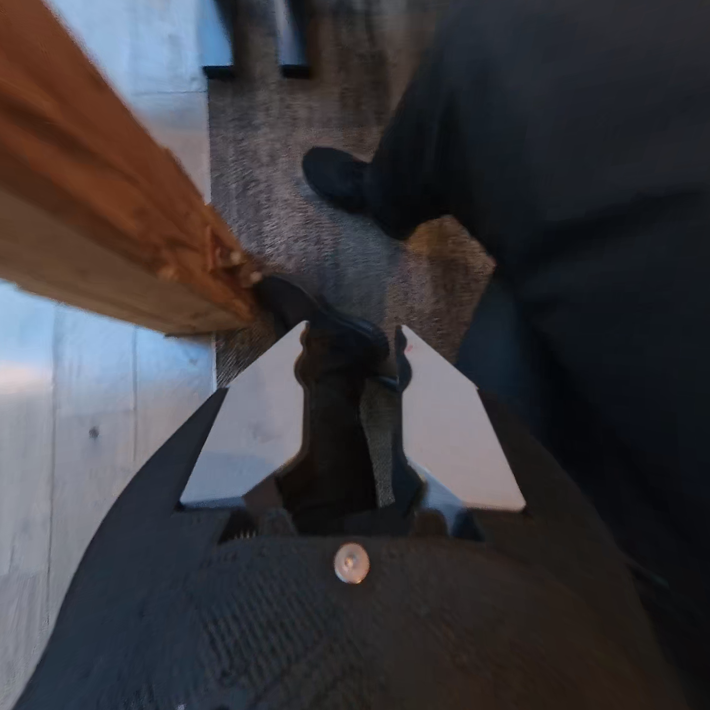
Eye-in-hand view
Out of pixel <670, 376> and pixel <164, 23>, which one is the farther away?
Pixel <164, 23>

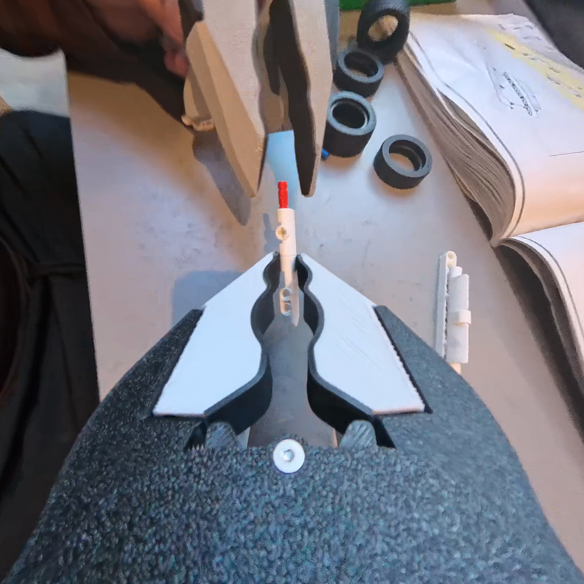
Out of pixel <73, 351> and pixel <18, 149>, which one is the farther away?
Pixel <18, 149>

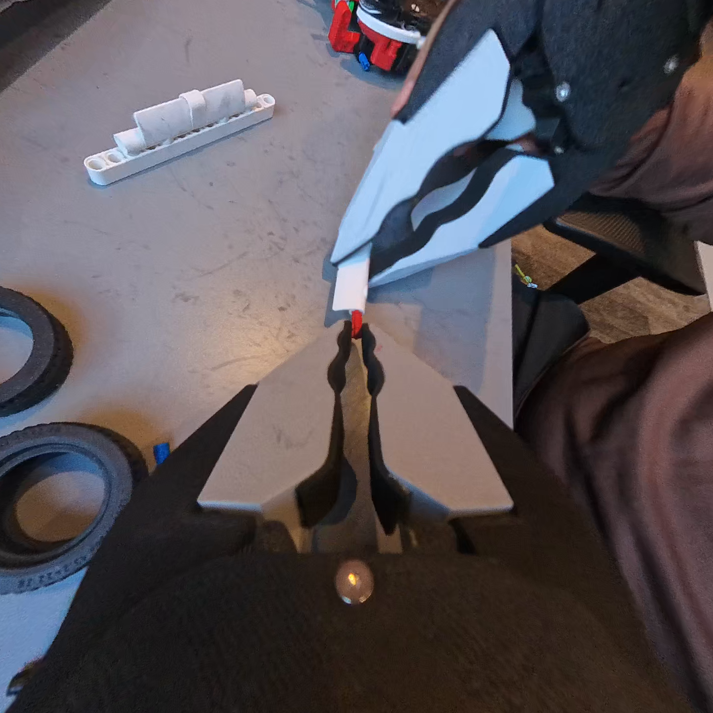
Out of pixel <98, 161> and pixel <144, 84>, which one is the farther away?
Pixel <144, 84>

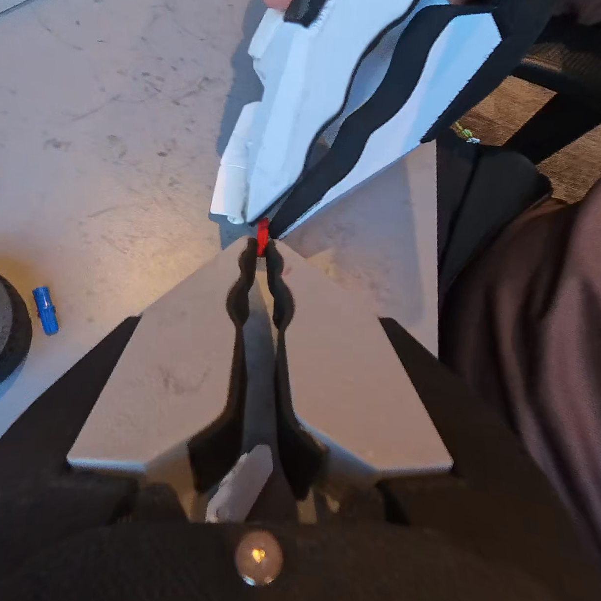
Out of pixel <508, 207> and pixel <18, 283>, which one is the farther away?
Pixel <508, 207>

